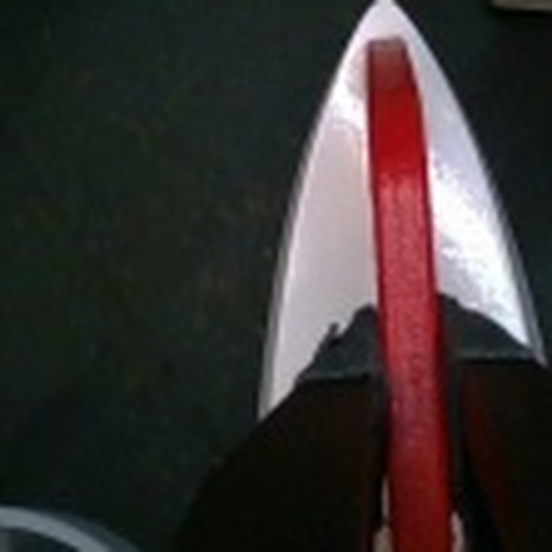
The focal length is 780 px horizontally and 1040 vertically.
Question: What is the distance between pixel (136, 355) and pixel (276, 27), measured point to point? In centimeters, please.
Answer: 8.6

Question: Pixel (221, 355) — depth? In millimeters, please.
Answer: 231

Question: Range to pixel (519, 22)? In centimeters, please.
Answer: 23.2

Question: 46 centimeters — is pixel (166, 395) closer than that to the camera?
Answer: Yes.

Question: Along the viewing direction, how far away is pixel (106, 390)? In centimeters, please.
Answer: 23.5

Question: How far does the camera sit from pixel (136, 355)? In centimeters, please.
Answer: 23.5

